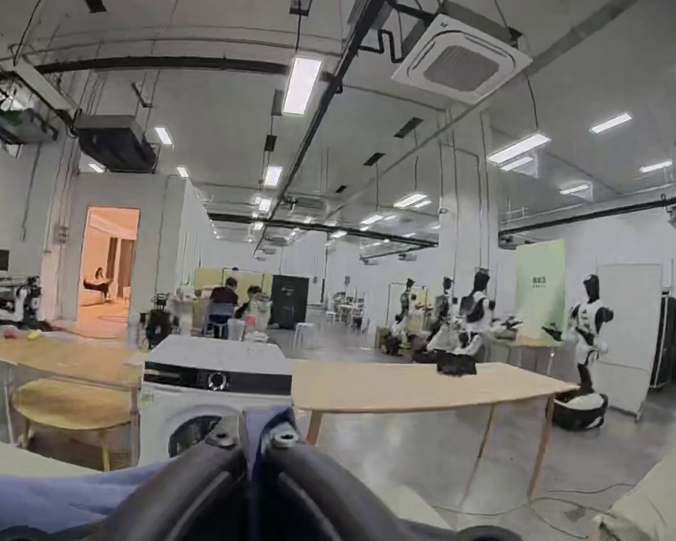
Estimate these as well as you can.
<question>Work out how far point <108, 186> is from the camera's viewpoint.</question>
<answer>approx. 5.13 meters</answer>
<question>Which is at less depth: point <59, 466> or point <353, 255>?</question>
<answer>point <59, 466></answer>
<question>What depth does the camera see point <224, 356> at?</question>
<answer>approx. 1.31 meters</answer>
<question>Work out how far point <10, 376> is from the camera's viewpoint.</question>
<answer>approx. 1.05 meters</answer>
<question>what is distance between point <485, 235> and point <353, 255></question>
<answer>approx. 3.35 meters</answer>
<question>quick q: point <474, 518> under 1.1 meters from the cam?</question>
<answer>no</answer>
